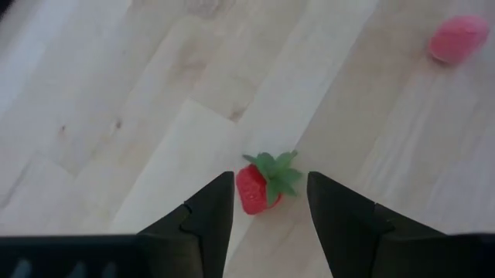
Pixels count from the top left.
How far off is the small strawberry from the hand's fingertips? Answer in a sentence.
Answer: The small strawberry sits 1.8 in from the gripper's fingertips.
